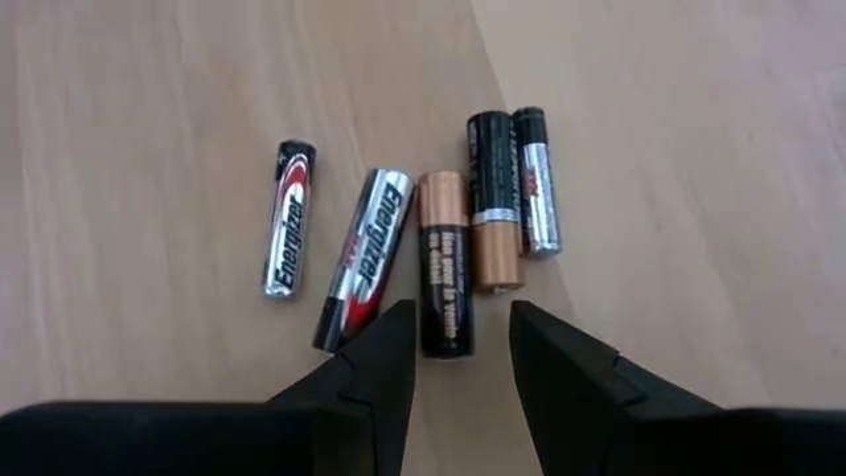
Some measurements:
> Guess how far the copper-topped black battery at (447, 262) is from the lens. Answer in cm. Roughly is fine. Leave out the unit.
11
